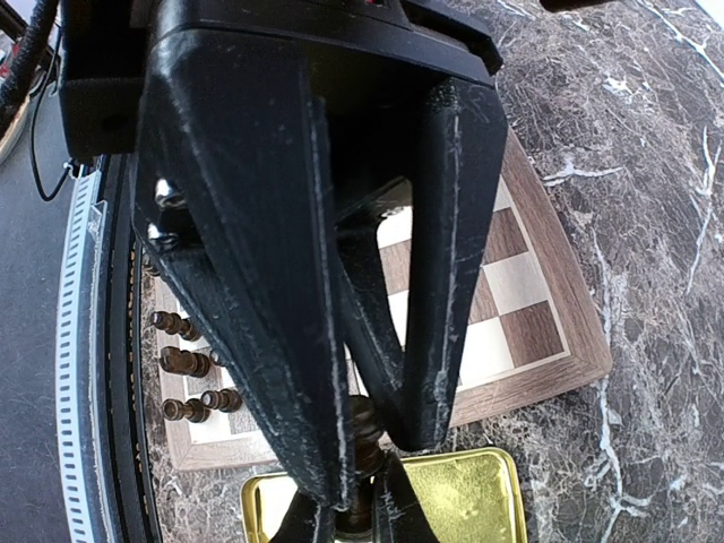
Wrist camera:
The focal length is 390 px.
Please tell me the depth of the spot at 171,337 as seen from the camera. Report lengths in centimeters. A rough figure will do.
26 centimeters
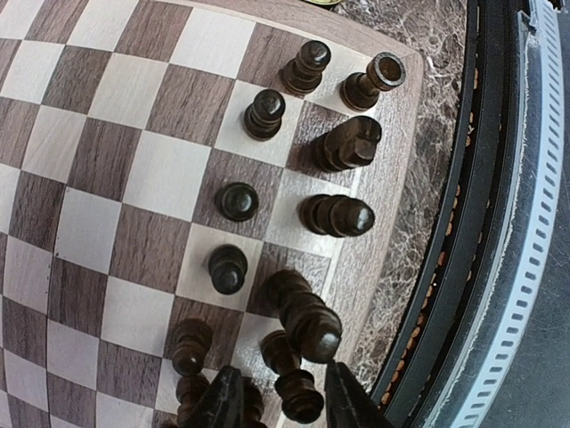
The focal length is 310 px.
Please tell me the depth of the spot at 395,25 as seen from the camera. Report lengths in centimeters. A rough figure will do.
15 centimeters
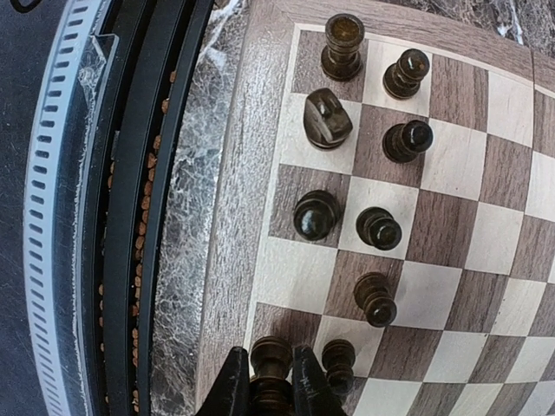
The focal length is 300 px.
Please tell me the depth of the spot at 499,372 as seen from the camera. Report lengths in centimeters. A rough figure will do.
11 centimeters
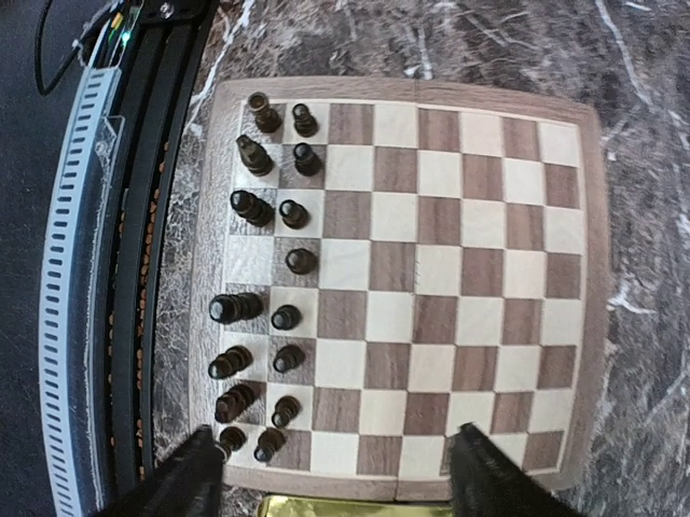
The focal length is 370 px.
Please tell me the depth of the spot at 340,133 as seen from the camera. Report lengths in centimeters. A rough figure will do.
23 centimeters
